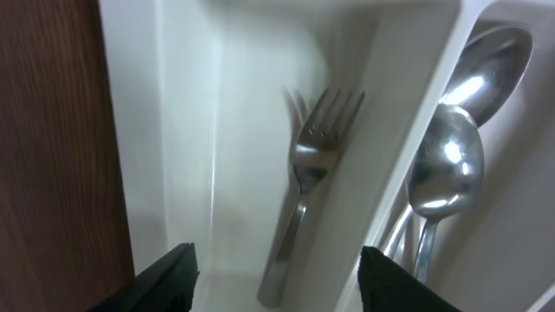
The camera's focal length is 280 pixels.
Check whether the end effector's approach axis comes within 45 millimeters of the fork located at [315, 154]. yes
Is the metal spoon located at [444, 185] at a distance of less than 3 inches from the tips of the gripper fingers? no
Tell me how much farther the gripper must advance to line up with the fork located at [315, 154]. 7.7 centimeters forward.
